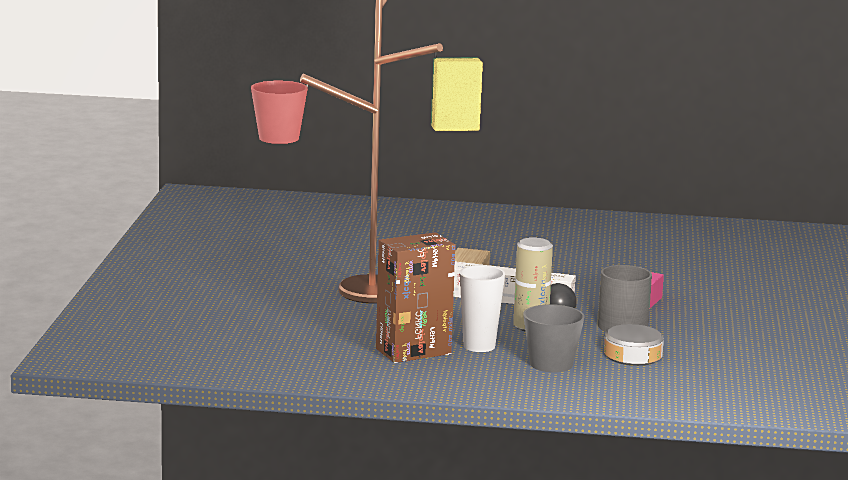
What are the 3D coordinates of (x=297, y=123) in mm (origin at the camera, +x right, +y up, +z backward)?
(-189, 174, -3090)

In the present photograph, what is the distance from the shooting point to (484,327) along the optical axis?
2.987 m

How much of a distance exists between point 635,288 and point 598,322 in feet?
0.294

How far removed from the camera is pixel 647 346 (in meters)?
2.959

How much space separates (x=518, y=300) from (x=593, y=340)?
126 mm

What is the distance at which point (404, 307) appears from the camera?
9.610 ft

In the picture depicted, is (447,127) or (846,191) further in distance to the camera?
(846,191)

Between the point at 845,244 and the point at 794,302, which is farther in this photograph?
the point at 845,244

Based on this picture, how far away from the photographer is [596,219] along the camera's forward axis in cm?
363.3

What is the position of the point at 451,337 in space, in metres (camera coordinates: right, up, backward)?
(0.040, -0.141, -2.981)

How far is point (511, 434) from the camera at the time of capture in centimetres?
383.9

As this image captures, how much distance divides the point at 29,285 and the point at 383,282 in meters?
3.032

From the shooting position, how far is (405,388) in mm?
2860

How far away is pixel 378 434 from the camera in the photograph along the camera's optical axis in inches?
152.28

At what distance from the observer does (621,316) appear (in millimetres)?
3077

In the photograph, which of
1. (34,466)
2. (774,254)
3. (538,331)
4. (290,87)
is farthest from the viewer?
(34,466)

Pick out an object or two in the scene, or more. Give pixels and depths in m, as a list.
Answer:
- mug [624, 296]: 3.067 m
- sponge [456, 93]: 3.011 m

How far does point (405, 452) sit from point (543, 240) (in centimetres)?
91.6
